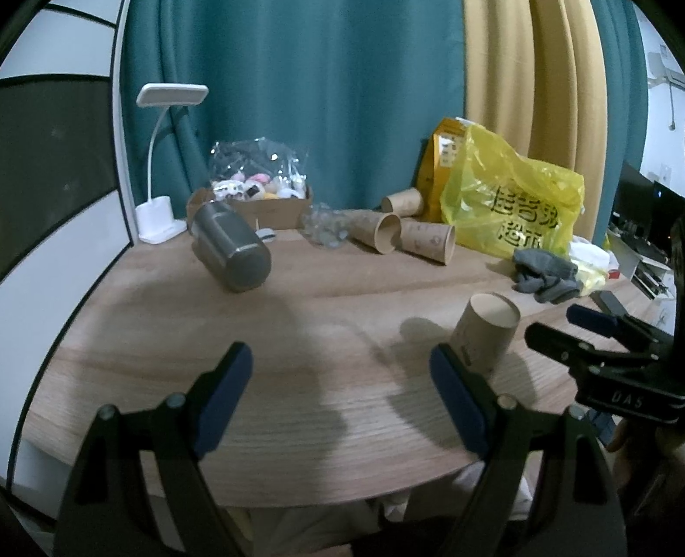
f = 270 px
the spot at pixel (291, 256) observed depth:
0.43m
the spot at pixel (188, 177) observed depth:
0.49m
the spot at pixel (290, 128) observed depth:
0.52m
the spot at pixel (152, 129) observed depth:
0.40m
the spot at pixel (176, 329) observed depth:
0.27m
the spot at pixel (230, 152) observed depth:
0.47m
